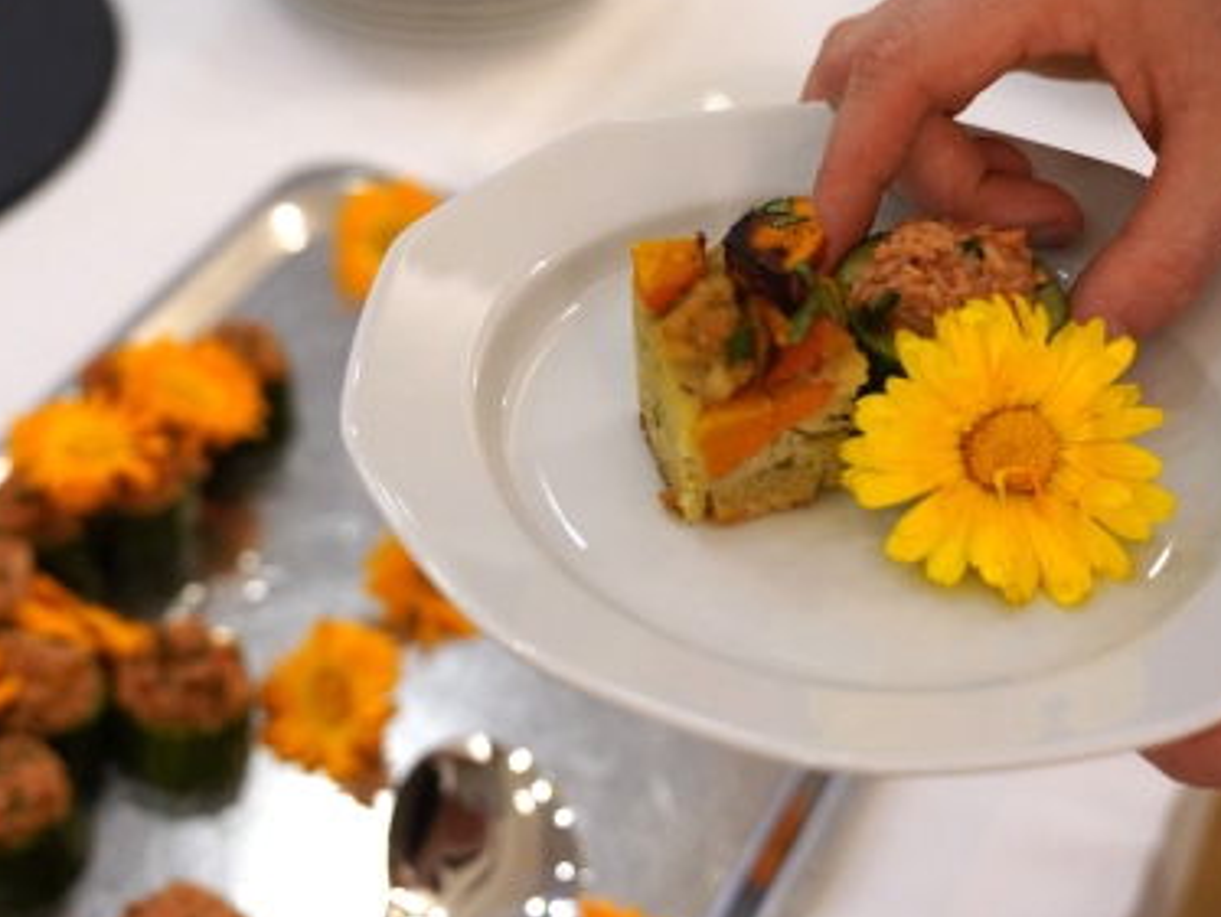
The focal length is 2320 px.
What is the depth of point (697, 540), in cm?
44.3
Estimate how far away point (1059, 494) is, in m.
0.428
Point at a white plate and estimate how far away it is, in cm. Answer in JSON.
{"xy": [814, 585], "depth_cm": 43.3}
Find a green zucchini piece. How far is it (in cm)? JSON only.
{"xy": [886, 337], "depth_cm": 45.1}
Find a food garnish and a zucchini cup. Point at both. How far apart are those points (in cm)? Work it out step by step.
Food garnish: pixel (1010, 451), depth: about 43.2 cm
Zucchini cup: pixel (935, 282), depth: about 44.3 cm
Offset across the image: about 3.4 cm
Depth offset = 44.3 - 43.2 = 1.1 cm
Distance = sqrt(offset across the image^2 + depth offset^2) = sqrt(3.4^2 + 1.1^2) = 3.6 cm
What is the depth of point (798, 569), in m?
0.438
